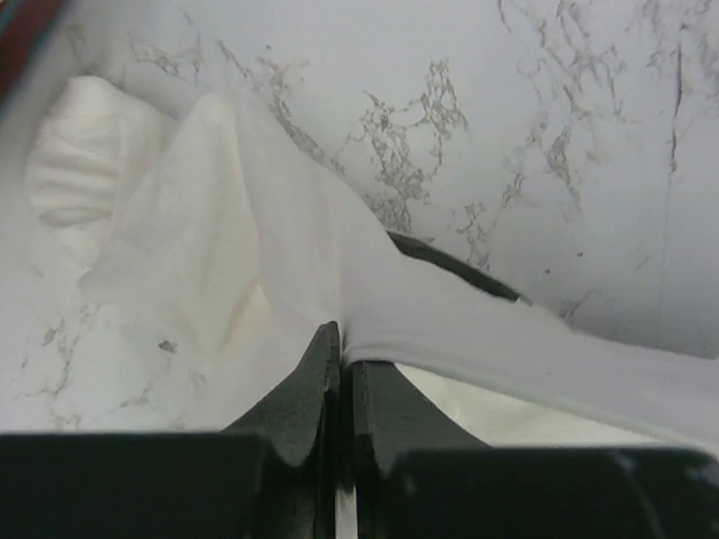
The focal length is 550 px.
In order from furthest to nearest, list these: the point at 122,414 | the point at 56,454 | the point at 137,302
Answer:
the point at 122,414
the point at 137,302
the point at 56,454

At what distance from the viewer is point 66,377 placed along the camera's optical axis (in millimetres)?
325

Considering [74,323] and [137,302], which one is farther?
[74,323]

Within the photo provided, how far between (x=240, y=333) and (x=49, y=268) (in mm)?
128

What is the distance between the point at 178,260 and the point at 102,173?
7.4 cm

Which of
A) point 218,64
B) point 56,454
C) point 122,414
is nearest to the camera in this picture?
point 56,454

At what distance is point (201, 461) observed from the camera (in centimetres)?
3.3

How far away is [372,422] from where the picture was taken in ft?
0.270

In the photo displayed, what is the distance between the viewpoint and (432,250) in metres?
0.329

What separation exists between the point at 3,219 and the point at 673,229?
41.6 centimetres

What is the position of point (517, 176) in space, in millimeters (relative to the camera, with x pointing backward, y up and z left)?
(-341, 58, -98)

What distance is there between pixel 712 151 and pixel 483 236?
0.157m

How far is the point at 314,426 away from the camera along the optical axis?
8.1cm

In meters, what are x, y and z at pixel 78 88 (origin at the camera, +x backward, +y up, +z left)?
(-0.308, 0.103, 0.160)

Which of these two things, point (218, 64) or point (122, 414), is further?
point (218, 64)

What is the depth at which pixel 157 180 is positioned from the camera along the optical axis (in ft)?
0.971

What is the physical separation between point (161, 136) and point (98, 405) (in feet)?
0.541

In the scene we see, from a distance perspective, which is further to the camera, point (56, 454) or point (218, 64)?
point (218, 64)

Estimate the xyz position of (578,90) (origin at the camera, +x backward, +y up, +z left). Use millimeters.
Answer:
(-347, 114, -139)

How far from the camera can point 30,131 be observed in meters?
0.341

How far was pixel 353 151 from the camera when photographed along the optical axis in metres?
0.342

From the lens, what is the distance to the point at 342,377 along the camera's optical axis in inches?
4.21

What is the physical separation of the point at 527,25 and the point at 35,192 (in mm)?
320
